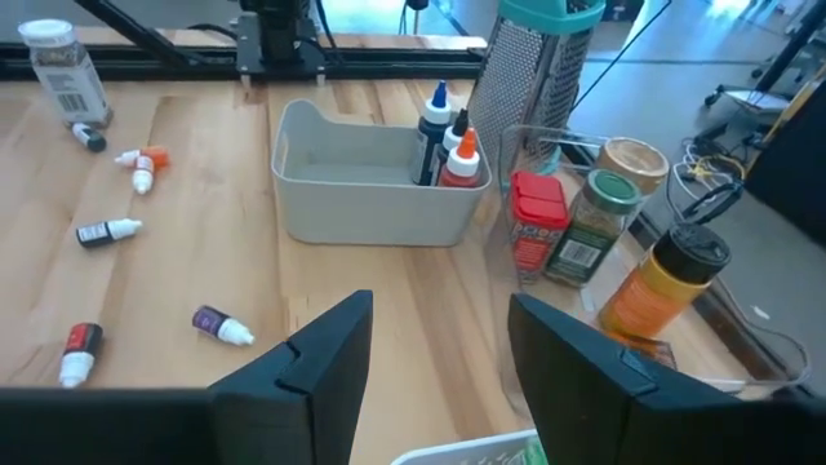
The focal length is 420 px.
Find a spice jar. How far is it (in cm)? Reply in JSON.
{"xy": [603, 207], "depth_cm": 34.1}
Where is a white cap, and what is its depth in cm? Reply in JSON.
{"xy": [44, 32], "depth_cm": 41.7}
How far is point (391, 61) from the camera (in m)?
0.688
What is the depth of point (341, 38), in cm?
75.6
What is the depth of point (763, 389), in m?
0.351
